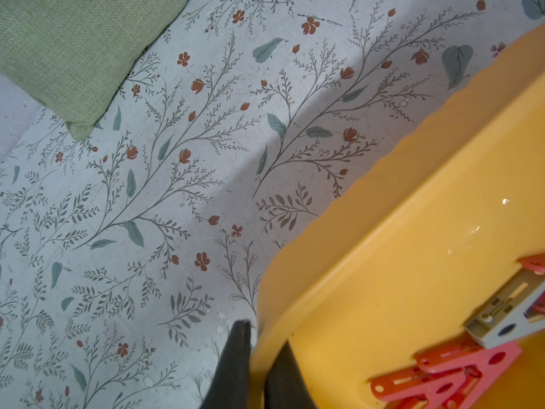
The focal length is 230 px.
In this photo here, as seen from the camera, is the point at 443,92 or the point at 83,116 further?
the point at 83,116

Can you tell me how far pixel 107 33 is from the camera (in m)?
0.223

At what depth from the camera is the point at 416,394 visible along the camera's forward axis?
0.143m

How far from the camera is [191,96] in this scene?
0.819 feet

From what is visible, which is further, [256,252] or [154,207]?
[154,207]

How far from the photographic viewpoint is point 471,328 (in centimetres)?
14.0

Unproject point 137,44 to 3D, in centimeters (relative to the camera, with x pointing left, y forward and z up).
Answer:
(15.2, 24.9, 16.9)

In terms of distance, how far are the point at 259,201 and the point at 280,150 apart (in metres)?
0.049

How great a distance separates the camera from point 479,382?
0.461 feet

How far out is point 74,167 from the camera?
0.950ft

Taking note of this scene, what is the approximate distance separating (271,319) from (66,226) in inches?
13.43

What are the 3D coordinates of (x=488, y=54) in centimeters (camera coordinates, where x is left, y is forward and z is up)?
(-15.9, 17.6, 10.4)

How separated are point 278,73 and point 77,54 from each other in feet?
0.664

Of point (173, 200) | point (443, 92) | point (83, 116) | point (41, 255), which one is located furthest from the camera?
point (41, 255)

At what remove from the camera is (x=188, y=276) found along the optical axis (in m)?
0.225

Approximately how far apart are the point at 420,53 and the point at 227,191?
19.6cm

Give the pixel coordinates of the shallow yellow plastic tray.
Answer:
(411, 213)

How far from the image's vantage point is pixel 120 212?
0.850 feet
